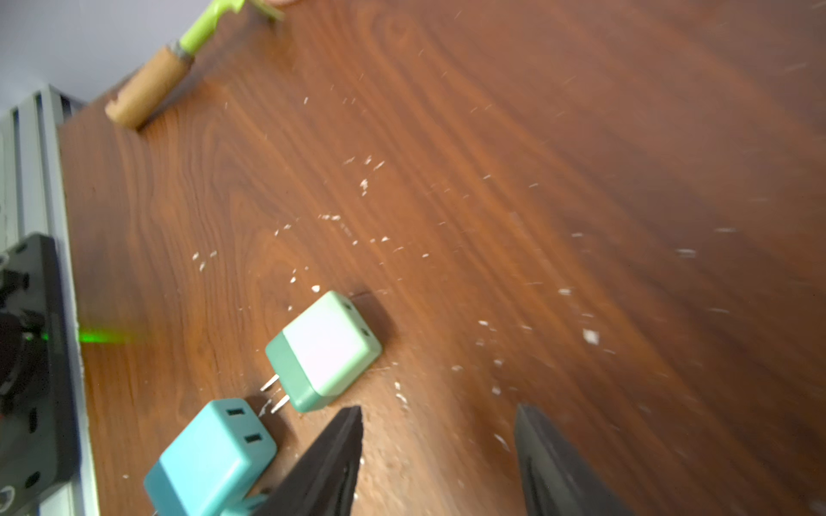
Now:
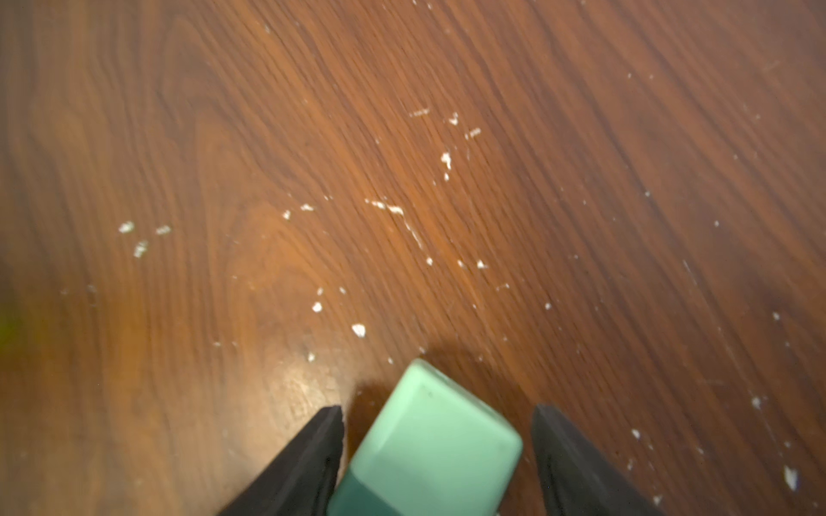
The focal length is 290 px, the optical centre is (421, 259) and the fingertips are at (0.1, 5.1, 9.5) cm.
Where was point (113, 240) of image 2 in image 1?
[189, 263]
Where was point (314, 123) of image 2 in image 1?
[291, 180]
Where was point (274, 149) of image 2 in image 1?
[269, 198]
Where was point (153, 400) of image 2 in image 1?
[208, 344]
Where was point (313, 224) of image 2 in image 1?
[290, 234]
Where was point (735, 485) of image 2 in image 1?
[551, 346]
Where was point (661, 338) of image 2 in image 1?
[498, 262]
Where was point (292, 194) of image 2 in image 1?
[279, 220]
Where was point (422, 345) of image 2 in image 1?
[351, 290]
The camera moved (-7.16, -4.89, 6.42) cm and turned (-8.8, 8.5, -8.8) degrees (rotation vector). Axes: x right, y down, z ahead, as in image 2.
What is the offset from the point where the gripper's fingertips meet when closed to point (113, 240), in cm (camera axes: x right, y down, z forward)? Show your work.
Match in image 1: (189, 263)
Lens distortion: small
Corrected for the turn = (189, 263) rotated by (8.8, -8.5, 8.8) degrees = (108, 170)
Disparity in y = 170 - 240 = -70 px
Pixels from centre = 170 - 259 = -89 px
Depth = (focal length × move down - pixels from centre × move ahead) / disparity = (290 × (-4.89) - (-89) × 6.42) / (-70) = (-1418.1 - (-571.38)) / (-70) = -846.72 / (-70) = 12.1 cm
Right of the camera = (x - centre x) × depth / focal length = (113 - 421) × 12.1 / 290 = -12.9 cm
Down from the camera = (y - centre y) × depth / focal length = (240 - 259) × 12.1 / 290 = -0.8 cm
Offset = (right, down, depth) - fingertips = (-12.9, -0.8, 12.1) - (0.1, 5.1, 9.5) = (-13.0, -5.9, 2.6) cm
If I closed now, would that point be between the fingertips? no
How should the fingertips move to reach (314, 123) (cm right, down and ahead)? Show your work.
Match in image 1: (291, 180)
Lens distortion: small
Corrected for the turn = (291, 180) rotated by (8.8, -8.5, 8.8) degrees = (244, 95)
Disparity in x = 244 - 314 = -70 px
Pixels from centre = 244 - 421 = -177 px
Depth = (focal length × move right - pixels from centre × move ahead) / disparity = (290 × (-7.16) - (-177) × 6.42) / (-70) = (-2076.4 - (-1136.34)) / (-70) = -940.06 / (-70) = 13.4 cm
Right of the camera ≈ -5.0 cm
Down from the camera ≈ -5.9 cm
Offset = (right, down, depth) - fingertips = (-5.0, -5.9, 13.4) - (0.1, 5.1, 9.5) = (-5.1, -11.0, 3.9) cm
If I closed now, would that point be between the fingertips? no
